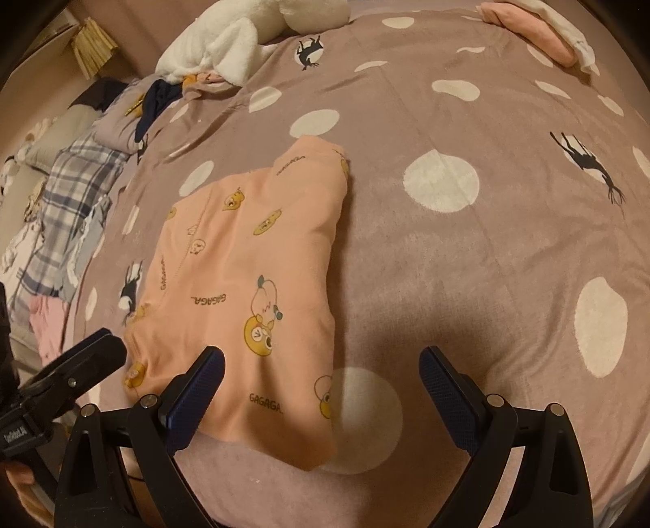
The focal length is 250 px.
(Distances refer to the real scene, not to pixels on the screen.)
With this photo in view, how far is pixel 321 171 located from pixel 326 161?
0.050 ft

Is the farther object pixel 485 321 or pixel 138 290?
pixel 138 290

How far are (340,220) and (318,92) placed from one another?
26.6cm

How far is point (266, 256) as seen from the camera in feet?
0.479

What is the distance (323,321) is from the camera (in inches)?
4.99

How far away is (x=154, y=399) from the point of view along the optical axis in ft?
0.211

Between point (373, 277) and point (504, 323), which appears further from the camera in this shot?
point (373, 277)

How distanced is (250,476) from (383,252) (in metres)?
0.185

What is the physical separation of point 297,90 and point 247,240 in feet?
1.093

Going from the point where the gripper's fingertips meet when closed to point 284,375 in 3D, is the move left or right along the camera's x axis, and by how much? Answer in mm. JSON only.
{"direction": "left", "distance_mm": 22}

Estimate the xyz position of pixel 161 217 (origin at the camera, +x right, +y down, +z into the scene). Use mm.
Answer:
(-242, -92, 310)

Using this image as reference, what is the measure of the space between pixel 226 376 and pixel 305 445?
0.231ft

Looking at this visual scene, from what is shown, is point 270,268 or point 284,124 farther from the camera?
point 284,124

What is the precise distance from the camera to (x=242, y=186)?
20.4 centimetres

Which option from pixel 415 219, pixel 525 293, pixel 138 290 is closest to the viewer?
pixel 525 293

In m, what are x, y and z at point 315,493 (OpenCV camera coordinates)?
(-0.005, 0.135, 0.114)

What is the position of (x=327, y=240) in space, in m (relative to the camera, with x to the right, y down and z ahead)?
(0.002, -0.023, 0.146)

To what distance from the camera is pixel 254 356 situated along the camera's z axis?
0.488 ft

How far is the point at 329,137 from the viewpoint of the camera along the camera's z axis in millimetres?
242

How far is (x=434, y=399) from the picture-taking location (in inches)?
3.52

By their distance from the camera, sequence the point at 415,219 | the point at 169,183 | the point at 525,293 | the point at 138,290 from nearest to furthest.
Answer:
the point at 525,293, the point at 415,219, the point at 138,290, the point at 169,183

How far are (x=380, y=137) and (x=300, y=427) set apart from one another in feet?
0.821

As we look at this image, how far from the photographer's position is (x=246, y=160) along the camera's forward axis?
0.282 meters

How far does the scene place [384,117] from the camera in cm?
23.0

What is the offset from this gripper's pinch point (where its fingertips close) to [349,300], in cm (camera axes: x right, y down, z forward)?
(1.6, -2.2, 3.3)

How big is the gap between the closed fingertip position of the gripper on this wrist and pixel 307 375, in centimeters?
1.8

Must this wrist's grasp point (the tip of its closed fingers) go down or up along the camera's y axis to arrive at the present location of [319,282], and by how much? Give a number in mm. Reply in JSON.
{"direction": "up", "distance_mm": 35}
